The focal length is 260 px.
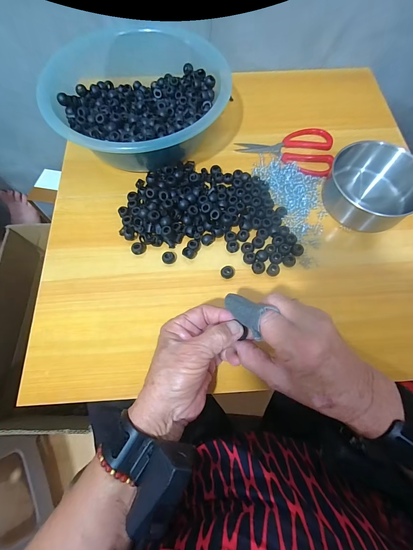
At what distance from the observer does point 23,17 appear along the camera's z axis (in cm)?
43.5

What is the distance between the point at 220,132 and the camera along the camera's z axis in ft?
1.55

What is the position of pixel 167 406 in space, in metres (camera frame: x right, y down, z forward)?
(-0.035, 0.118, 0.235)

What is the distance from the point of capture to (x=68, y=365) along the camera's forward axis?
0.32 metres

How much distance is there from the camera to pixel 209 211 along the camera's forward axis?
0.38 meters

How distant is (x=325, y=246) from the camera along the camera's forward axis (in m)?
0.38

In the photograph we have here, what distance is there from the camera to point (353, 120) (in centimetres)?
50.8

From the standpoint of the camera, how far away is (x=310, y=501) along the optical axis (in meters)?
0.25

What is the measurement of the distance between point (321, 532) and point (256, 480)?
72 mm

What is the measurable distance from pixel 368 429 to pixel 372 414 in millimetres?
13

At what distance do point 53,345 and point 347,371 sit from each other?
327 millimetres

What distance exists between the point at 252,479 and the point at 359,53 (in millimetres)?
757

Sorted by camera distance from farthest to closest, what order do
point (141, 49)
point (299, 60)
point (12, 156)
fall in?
point (12, 156)
point (299, 60)
point (141, 49)

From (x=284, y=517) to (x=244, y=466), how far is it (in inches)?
2.79

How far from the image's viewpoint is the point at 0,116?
0.58m

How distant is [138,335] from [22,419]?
0.60 meters

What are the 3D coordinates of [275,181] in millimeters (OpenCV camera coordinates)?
(110, -148, 415)

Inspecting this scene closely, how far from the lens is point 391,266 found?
37.4cm

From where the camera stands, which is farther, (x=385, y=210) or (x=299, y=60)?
(x=299, y=60)

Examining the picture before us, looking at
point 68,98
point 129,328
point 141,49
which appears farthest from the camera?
point 141,49

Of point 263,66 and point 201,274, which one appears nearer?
point 201,274

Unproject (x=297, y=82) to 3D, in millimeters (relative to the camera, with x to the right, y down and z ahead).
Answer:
(188, -396, 538)

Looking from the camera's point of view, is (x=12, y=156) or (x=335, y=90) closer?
(x=335, y=90)
